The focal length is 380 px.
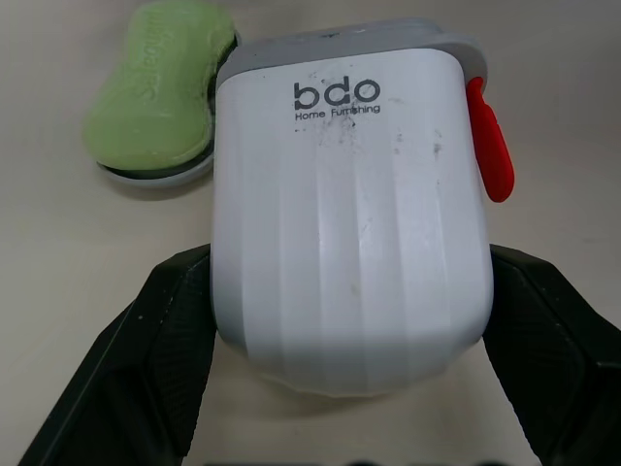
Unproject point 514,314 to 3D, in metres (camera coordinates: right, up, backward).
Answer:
(0.039, -0.016, -0.072)

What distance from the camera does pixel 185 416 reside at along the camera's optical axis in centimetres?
7.0

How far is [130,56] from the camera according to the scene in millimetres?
151

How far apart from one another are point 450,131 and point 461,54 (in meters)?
0.022

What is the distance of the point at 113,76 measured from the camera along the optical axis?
0.497 feet

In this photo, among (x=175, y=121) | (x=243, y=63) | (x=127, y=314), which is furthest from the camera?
(x=175, y=121)

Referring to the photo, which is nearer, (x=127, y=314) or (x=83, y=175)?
(x=127, y=314)

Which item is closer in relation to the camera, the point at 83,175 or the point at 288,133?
the point at 288,133

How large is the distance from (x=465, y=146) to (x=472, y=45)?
0.026 meters

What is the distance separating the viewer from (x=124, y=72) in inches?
5.83

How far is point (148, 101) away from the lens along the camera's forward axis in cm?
14.0

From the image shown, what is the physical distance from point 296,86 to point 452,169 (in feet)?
0.125

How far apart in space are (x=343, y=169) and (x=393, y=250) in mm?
19

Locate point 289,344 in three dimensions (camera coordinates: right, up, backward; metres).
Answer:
(-0.004, -0.021, -0.070)

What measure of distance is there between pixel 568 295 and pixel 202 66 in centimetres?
14.6

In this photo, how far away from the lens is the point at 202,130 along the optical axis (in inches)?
5.65

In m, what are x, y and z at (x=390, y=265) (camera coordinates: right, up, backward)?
(0.015, -0.006, -0.071)

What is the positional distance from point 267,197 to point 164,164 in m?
0.078

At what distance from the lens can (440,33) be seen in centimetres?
8.7

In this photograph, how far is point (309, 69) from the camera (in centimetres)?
8.5

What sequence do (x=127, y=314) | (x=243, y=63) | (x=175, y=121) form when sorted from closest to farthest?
(x=127, y=314) < (x=243, y=63) < (x=175, y=121)

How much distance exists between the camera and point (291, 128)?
81 millimetres
